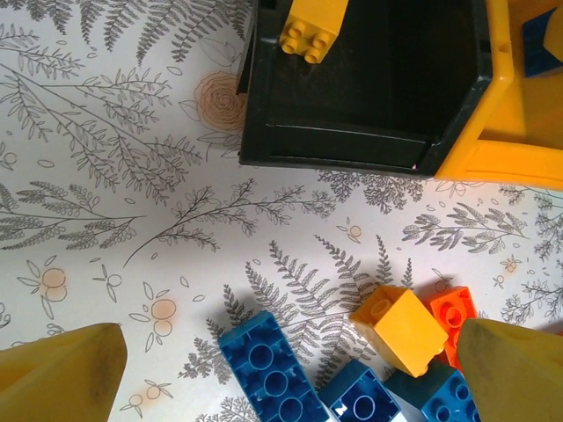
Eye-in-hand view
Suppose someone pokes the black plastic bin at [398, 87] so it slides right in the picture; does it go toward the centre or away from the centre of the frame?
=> Away from the centre.
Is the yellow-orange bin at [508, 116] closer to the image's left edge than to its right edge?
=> No.
